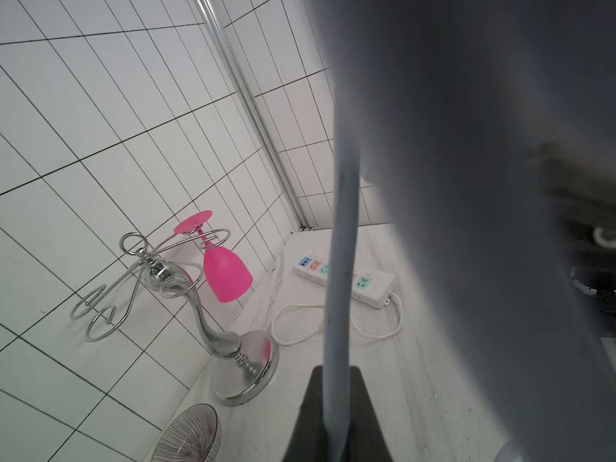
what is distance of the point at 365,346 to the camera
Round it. 50 cm
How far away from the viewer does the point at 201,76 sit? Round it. 68 cm
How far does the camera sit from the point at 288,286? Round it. 73 cm
